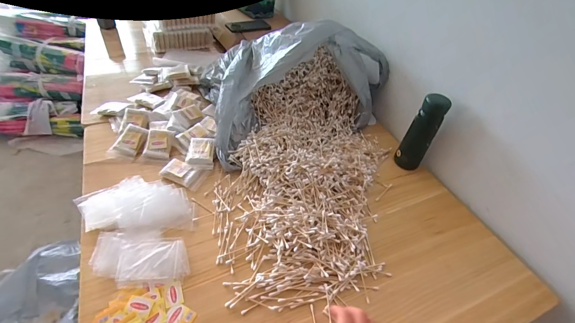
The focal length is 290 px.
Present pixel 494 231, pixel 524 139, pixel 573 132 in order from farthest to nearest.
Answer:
pixel 494 231 → pixel 524 139 → pixel 573 132

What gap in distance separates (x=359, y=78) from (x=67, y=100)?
136.6 centimetres

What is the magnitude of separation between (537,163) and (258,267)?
48.1 cm

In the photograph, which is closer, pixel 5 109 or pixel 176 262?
pixel 176 262

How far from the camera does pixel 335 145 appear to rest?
722 mm

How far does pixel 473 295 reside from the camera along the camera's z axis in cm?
49.7

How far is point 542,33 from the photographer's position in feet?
1.294

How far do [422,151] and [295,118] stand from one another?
1.034ft

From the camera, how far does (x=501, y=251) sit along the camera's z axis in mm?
541

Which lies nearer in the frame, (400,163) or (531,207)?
(531,207)

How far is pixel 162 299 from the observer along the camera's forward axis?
46.1cm

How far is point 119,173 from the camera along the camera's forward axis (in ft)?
2.064

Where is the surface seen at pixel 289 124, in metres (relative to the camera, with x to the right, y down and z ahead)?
(0.005, -0.093, 0.748)

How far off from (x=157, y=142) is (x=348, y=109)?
0.491 m

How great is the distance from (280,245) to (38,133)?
1.455 metres

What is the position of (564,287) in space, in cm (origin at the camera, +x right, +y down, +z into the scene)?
(45.1, 20.4, 47.8)

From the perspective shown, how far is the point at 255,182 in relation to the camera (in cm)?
63.6

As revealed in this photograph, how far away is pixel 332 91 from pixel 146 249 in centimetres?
59.9

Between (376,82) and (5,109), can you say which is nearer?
(376,82)

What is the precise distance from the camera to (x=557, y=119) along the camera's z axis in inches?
15.84

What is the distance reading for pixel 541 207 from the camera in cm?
48.1

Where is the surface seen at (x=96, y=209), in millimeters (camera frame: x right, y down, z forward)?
(-347, 87, 533)

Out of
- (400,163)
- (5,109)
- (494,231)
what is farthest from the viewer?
(5,109)
